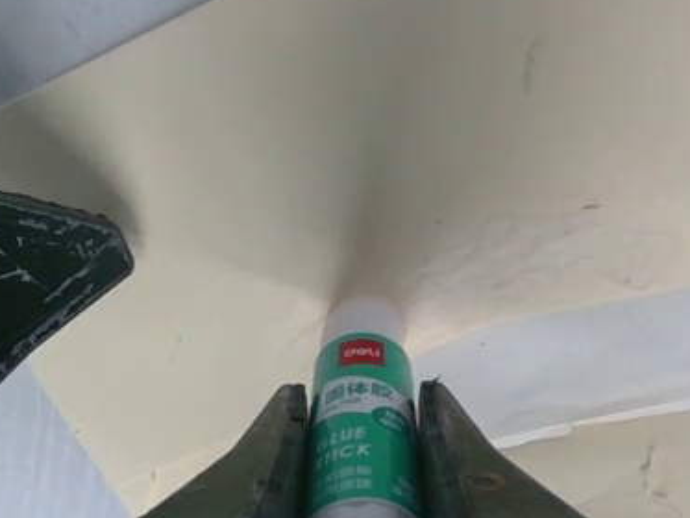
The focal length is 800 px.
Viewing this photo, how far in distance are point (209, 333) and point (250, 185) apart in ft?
0.123

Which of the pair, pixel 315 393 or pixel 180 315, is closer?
pixel 315 393

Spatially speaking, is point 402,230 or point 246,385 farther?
point 246,385

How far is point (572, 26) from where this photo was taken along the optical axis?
14.3 cm

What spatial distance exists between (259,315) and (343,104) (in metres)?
0.051

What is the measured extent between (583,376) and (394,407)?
56 millimetres

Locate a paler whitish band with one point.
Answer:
[652,348]

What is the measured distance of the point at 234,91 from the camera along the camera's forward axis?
0.158 metres

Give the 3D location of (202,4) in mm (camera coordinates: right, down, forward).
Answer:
(-27, -48, 153)

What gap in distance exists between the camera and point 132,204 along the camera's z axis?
0.563ft

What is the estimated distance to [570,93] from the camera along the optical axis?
14.8cm

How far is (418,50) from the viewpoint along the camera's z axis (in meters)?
0.150

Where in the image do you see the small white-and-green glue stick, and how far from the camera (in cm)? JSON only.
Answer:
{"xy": [365, 474], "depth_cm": 11.7}

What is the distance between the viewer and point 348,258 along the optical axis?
0.168 meters

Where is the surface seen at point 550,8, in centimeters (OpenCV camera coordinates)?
(3.7, -4.5, 14.3)

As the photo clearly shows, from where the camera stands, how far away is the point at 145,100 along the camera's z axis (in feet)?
0.532

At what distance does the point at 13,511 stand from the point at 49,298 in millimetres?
94

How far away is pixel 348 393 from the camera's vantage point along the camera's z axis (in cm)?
13.7
